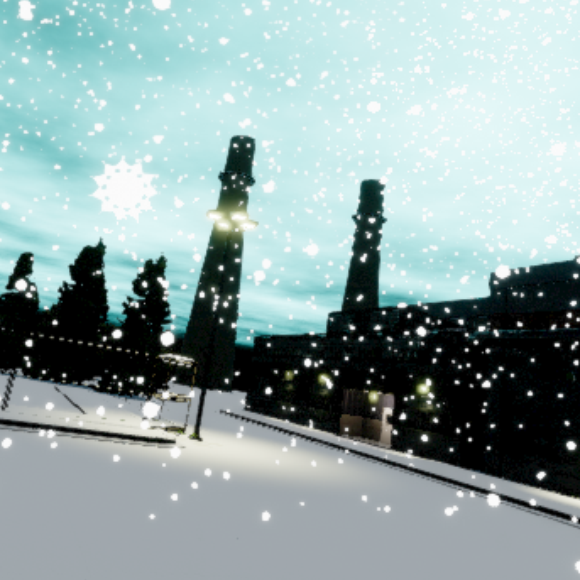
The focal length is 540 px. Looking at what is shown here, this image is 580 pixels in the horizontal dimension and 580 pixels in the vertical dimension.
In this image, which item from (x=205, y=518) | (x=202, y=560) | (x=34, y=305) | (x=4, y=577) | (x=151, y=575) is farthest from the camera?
(x=34, y=305)

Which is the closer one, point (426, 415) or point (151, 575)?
point (151, 575)

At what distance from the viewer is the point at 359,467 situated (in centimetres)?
2492

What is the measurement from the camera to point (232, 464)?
18.9 m

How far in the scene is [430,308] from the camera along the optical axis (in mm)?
81890

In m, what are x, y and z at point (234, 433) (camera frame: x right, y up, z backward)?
(-3.27, -7.80, -30.36)

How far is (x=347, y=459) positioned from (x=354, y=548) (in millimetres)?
17019

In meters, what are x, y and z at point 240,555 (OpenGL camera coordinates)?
(-0.87, -4.26, -9.13)

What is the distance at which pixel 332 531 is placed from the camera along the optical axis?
11976 millimetres

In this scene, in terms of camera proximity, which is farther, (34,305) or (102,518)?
(34,305)

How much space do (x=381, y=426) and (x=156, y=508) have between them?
3268 centimetres

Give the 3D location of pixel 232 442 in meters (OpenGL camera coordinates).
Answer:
(-2.87, -7.05, -25.91)

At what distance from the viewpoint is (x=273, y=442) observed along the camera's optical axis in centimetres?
2948

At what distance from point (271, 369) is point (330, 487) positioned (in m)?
37.2

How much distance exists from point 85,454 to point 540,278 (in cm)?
2448

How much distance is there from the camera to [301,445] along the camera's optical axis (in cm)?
3047

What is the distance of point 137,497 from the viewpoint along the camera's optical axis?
1158 cm

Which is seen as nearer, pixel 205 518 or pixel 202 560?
pixel 202 560

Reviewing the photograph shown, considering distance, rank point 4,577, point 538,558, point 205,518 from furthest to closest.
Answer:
point 538,558 → point 205,518 → point 4,577

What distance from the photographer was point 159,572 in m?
7.64

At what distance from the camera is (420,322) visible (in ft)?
146

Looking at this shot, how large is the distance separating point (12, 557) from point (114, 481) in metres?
5.81

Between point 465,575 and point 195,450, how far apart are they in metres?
12.1
